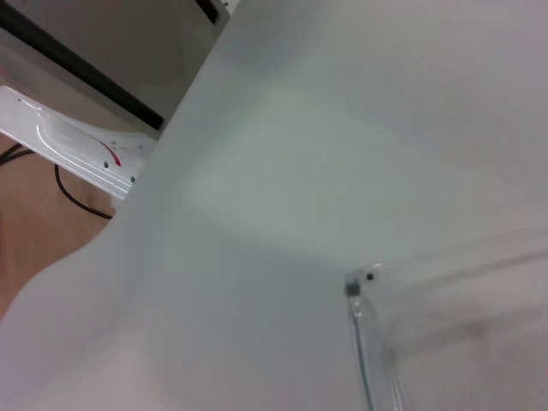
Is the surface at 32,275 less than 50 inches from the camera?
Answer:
yes
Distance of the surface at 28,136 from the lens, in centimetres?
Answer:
85.3
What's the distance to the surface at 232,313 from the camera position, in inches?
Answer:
8.9
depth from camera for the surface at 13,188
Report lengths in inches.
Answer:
43.3
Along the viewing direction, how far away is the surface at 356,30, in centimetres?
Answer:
23.3
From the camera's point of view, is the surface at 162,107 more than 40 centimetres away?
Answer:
yes
